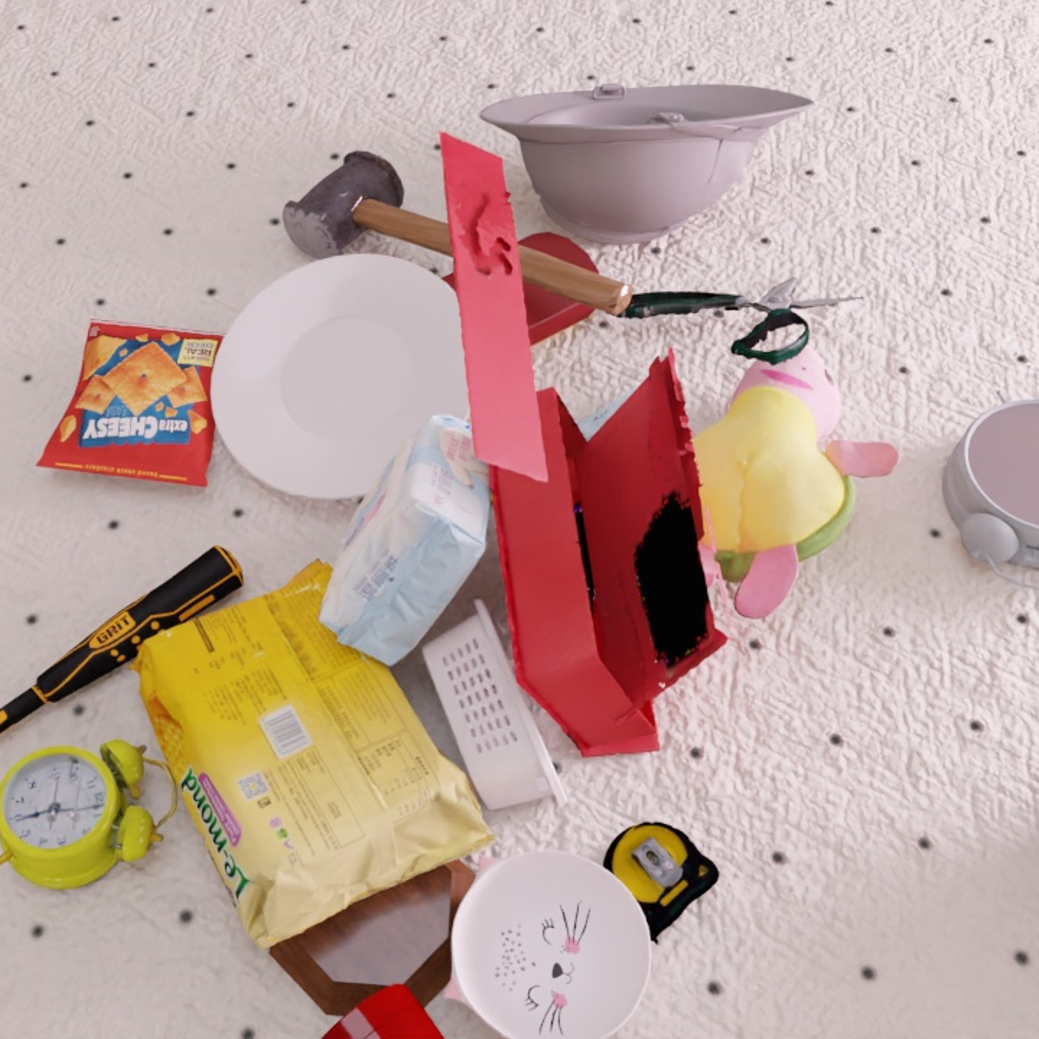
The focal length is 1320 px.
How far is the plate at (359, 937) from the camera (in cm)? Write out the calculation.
Opposite edges: (277, 963), (474, 872)
Actual span across the view ≈ 13.3 cm
Apparent span = sqrt((474 - 277)^2 + (963 - 872)^2) = 217 px
Depth = focal length * actual span / apparent span = 1320 * 13.3 / 217 = 80.9 cm
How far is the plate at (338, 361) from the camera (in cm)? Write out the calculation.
Opposite edges: (210, 381), (466, 381)
Actual span across the view ≈ 19.4 cm
Apparent span = 466 - 210 = 256 px
Depth = focal length * actual span / apparent span = 1320 * 19.4 / 256 = 100.0 cm
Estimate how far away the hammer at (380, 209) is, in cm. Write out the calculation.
Opposite edges: (283, 220), (629, 286)
Actual span across the view ≈ 27.7 cm
Apparent span = sqrt((629 - 283)^2 + (286 - 220)^2) = 352 px
Depth = focal length * actual span / apparent span = 1320 * 27.7 / 352 = 103.9 cm
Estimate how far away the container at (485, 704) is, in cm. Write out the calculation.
Opposite edges: (475, 601), (558, 801)
Actual span across the view ≈ 14.0 cm
Apparent span = sqrt((558 - 475)^2 + (801 - 601)^2) = 217 px
Depth = focal length * actual span / apparent span = 1320 * 14.0 / 217 = 85.2 cm
